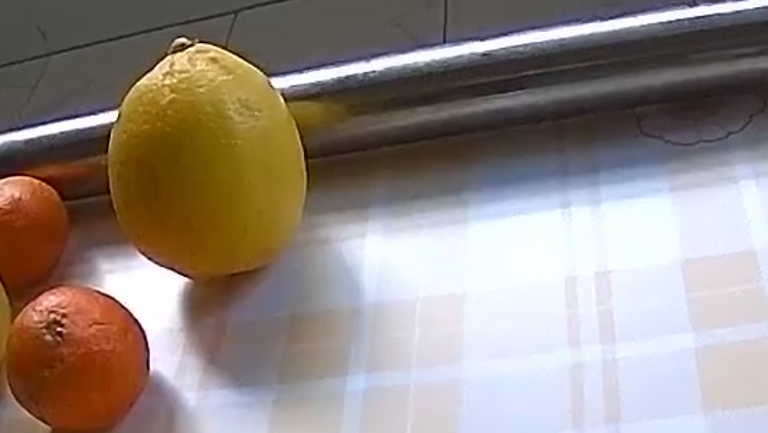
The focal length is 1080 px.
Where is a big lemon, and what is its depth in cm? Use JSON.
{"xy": [206, 168], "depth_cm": 28.1}
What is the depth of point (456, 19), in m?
1.302
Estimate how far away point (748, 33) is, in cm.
29.1
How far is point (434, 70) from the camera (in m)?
0.317
